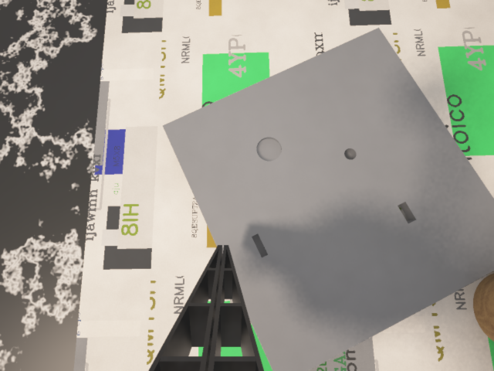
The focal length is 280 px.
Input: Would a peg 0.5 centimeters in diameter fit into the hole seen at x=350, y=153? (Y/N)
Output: Y.
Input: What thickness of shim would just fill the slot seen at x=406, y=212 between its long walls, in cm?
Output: About 0.7 centimeters.
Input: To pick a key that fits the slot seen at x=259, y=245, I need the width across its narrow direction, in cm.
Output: About 0.5 centimeters.
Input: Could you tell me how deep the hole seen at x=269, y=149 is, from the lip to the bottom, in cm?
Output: About 0.3 centimeters.
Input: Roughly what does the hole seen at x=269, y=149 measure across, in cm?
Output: About 1.9 centimeters.
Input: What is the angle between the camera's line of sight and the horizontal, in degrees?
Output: About 79 degrees.
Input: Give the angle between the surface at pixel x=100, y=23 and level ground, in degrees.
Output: About 0 degrees.
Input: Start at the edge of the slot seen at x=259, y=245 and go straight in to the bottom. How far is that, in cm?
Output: About 0.7 centimeters.
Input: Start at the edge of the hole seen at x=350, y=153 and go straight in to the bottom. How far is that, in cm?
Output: About 0.8 centimeters.
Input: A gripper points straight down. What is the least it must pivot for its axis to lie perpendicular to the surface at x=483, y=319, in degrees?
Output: About 90 degrees.
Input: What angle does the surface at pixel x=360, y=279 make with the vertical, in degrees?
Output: About 90 degrees.
